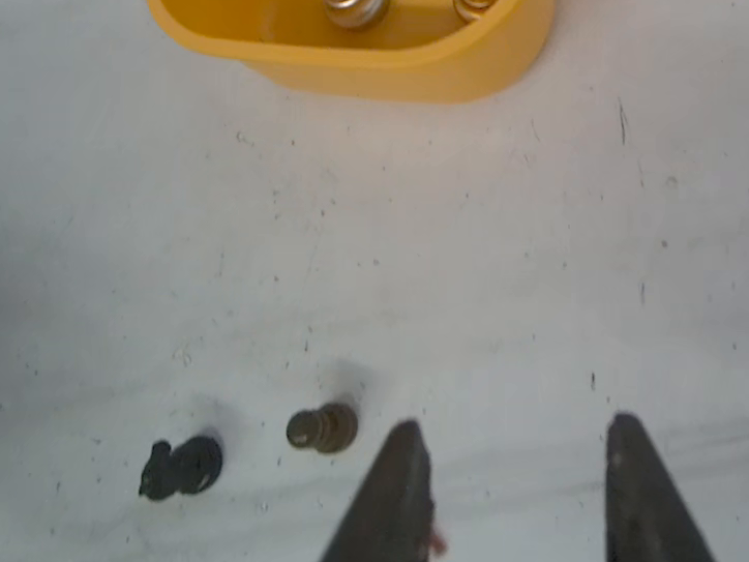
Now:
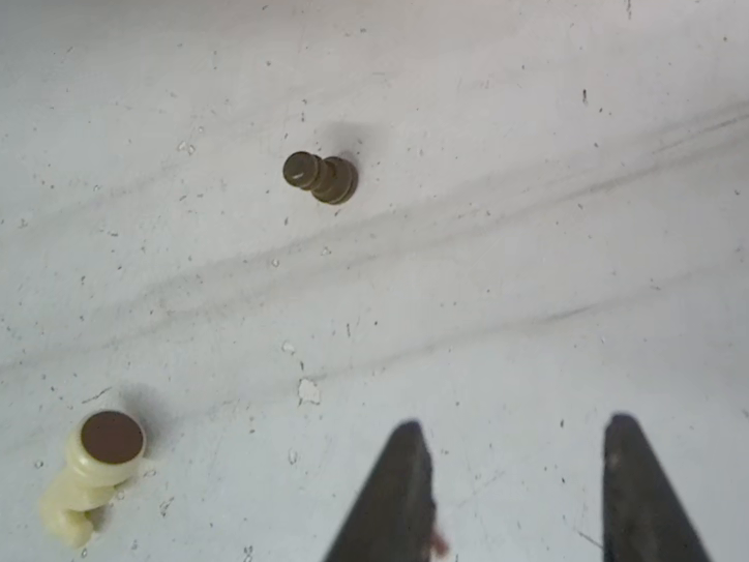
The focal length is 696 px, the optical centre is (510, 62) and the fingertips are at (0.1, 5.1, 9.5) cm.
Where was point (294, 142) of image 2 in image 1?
[296, 377]
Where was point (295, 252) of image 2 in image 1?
[285, 497]
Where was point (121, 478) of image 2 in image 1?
out of view
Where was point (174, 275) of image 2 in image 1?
[155, 501]
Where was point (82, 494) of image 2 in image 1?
out of view
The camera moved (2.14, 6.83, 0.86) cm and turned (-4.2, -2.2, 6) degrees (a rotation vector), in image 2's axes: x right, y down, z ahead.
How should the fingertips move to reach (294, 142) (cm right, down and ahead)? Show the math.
Match in image 1: (296, 377)
Lens distortion: small, but non-square pixels can throw off triangulation
Depth by eye ≈ 26.1 cm
Right of the camera ≈ -8.1 cm
Down from the camera ≈ 2.8 cm
Offset = (right, down, depth) - fingertips = (-8.1, 2.8, 26.1) - (0.1, 5.1, 9.5) = (-8.2, -2.3, 16.6) cm
Between the fingers? no
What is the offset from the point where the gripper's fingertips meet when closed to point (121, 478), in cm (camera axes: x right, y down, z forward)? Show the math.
Match in image 1: out of view, so can't triangulate
Depth by eye ≈ 22.9 cm
Right of the camera ≈ -12.8 cm
Down from the camera ≈ 12.8 cm
Offset = (right, down, depth) - fingertips = (-12.8, 12.8, 22.9) - (0.1, 5.1, 9.5) = (-12.9, 7.7, 13.4) cm
Between the fingers? no
